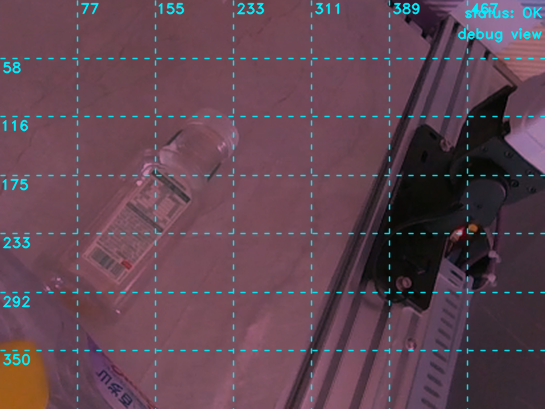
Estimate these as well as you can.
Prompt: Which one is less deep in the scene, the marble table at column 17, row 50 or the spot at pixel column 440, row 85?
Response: The marble table at column 17, row 50.

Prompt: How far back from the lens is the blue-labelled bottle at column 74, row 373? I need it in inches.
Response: 11.1 in.

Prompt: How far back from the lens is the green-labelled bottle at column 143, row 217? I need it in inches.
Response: 12.2 in.

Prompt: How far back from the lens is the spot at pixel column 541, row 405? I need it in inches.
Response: 19.8 in.

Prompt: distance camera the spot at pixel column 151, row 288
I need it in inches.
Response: 14.1 in.

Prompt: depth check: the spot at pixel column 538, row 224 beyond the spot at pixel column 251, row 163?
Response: Yes.

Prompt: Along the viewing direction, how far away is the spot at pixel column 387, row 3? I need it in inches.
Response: 25.0 in.

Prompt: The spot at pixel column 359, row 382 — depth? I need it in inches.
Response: 16.3 in.

